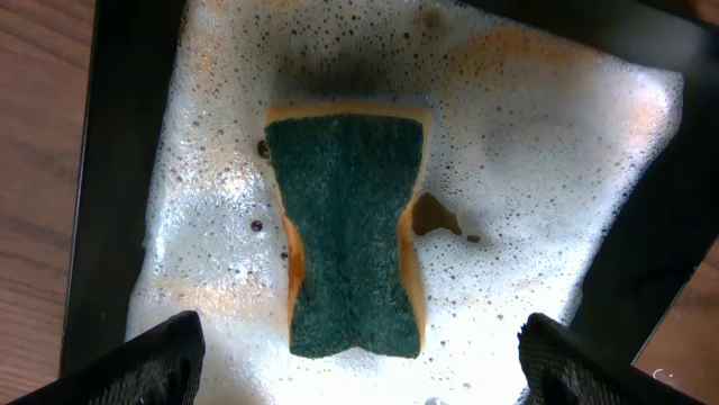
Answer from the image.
depth of pixel (x=430, y=125) (cm)	13
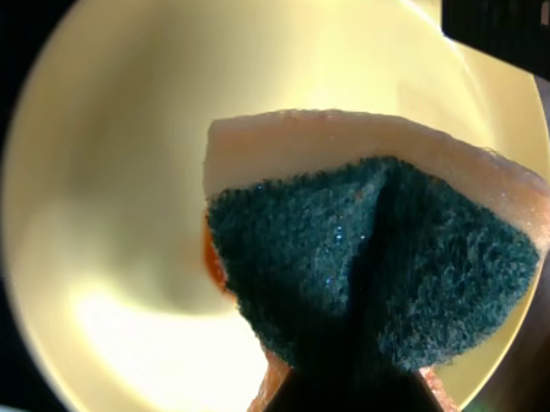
depth of pixel (x=465, y=155) (cm)	7
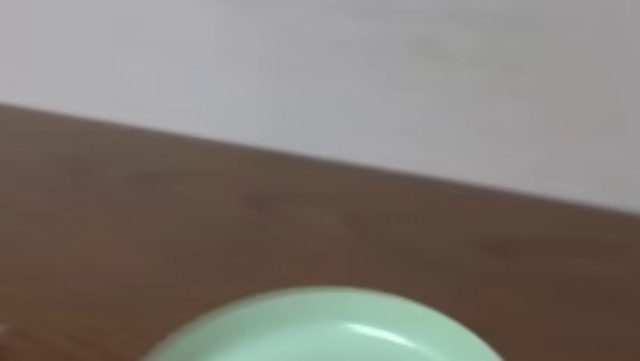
depth of pixel (x=531, y=103) (cm)	59
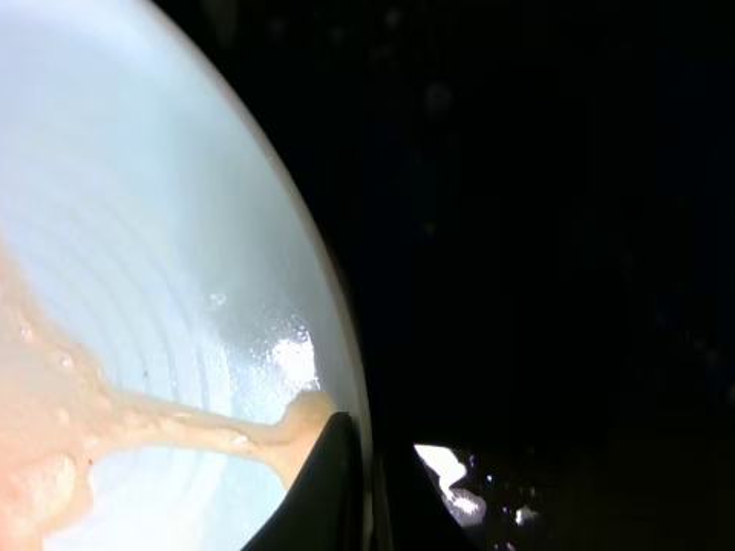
depth of pixel (x=43, y=403) (cm)	11
